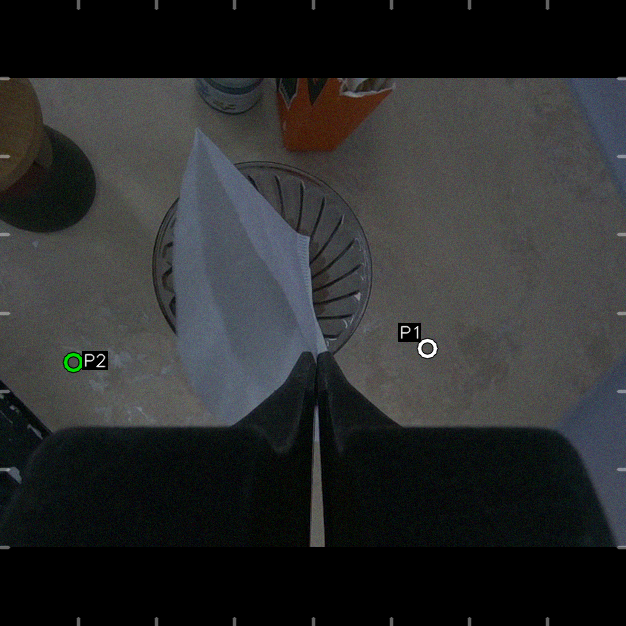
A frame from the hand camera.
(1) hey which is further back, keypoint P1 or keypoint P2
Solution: Keypoint P1
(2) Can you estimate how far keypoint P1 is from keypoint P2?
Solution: 36.8 cm
